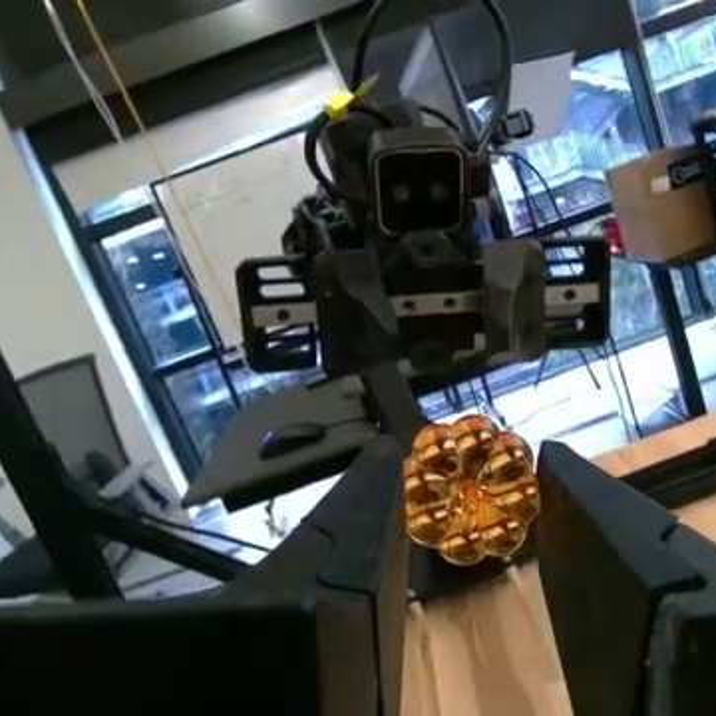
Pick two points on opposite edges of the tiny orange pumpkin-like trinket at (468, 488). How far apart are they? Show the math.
Real size ≈ 2.0 cm
Edge pixels: (456, 422), (481, 559)
Apparent size = √((481 − 456)² + (559 − 422)²) = 139 px
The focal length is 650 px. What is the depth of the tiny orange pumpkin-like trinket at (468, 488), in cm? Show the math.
Depth = focal length × real size ÷ apparent size = 650 × 2.0 ÷ 139 = 9.4 cm
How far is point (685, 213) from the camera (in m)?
2.21
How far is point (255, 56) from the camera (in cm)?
326.3
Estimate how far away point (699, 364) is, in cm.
321.1
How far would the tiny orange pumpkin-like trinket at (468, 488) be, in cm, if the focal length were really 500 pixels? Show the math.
Depth = focal length × real size ÷ apparent size = 500 × 2.0 ÷ 139 = 7.2 cm
